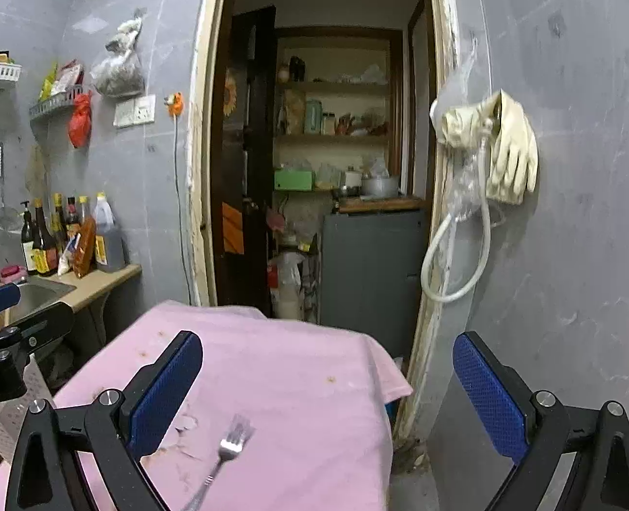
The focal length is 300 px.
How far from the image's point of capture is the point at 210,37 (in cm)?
68.5

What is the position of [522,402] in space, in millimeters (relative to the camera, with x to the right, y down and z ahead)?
(59, 43, 62)

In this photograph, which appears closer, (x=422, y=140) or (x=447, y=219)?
(x=447, y=219)

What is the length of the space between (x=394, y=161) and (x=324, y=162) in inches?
19.86

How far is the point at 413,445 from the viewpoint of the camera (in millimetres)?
1025

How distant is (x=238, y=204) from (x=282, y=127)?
0.709m

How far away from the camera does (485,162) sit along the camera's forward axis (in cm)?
55.5

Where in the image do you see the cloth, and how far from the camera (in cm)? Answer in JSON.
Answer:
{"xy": [284, 372], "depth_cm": 45.6}

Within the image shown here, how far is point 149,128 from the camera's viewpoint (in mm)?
757

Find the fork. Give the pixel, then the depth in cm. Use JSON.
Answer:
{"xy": [224, 456], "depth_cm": 28.7}

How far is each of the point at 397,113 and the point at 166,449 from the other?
205.1 centimetres

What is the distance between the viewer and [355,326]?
1286 mm

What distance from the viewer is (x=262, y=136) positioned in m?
1.607

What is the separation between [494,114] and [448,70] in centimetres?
24.9

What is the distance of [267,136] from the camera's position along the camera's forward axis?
164.4 centimetres

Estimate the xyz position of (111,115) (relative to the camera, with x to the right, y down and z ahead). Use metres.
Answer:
(-0.690, -0.464, 0.745)

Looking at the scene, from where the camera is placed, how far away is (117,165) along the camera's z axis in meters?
0.796

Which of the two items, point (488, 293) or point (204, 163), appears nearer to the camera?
point (488, 293)

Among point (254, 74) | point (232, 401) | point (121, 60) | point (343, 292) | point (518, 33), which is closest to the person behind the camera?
point (232, 401)
